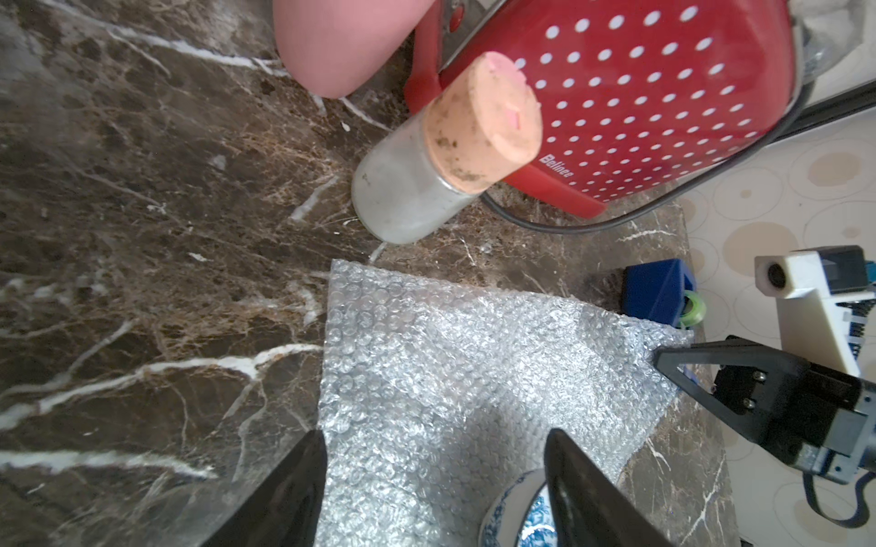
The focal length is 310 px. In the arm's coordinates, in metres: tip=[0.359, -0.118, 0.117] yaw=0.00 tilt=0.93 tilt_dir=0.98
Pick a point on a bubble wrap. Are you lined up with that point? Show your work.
Bubble wrap: pixel (457, 369)
Spot straight below the gripper: (328, 407)
Offset right in the image ≈ 0.096 m
Offset up in the image ≈ 0.018 m
Image right, in the arm's axes = (cos(yaw), sin(yaw)) = (cos(0.00), sin(0.00)) = (1.000, 0.000)
Image up, in the arm's axes = (-sin(yaw), cos(yaw)) = (0.000, 1.000)
Move = offset right × image right + offset up × image up = 0.096 × (1.000, 0.000) + 0.018 × (0.000, 1.000) = (0.096, 0.018) m
New position = tip + move = (0.359, -0.118) + (0.096, 0.018) = (0.455, -0.100) m
Distance to move = √(0.096² + 0.018²) = 0.098 m
Lined up (within 0.02 m)? 0.098 ≥ 0.02, so no
